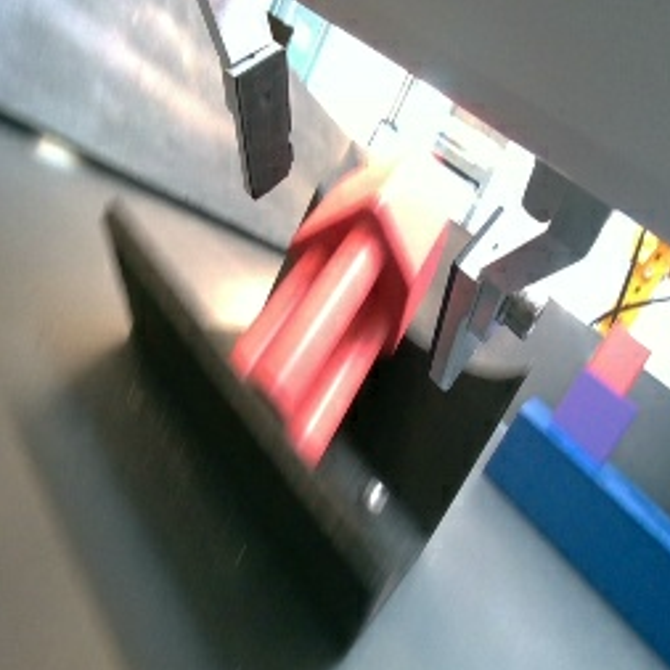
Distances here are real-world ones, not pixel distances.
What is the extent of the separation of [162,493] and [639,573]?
0.32m

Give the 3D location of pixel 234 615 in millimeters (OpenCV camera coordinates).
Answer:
(-25, 52, 101)

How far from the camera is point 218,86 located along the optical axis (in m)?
0.39

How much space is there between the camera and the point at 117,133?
288mm

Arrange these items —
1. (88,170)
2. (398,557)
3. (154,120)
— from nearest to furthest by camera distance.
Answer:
(398,557) → (88,170) → (154,120)

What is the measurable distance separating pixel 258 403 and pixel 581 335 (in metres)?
0.56

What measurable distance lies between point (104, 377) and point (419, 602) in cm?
12.7

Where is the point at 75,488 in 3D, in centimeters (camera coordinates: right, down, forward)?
(-6.3, 2.8, 9.9)

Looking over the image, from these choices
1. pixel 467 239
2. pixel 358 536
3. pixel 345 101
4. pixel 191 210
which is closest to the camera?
pixel 358 536

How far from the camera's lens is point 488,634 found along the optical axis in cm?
16.7

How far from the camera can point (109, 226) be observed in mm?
130

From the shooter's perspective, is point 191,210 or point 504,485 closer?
point 504,485

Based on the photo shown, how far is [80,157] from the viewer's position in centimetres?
26.8

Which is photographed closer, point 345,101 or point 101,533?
point 101,533

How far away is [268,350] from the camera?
0.12 m

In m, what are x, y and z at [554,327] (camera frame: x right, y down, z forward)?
(0.294, -0.008, 0.554)

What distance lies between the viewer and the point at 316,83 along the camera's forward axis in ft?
7.63

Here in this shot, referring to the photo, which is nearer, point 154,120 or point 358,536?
point 358,536

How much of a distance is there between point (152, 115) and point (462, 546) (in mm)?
314

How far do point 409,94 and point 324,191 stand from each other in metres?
2.13

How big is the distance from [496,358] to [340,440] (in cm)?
43.7

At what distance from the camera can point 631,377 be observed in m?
0.43

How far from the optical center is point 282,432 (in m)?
0.10
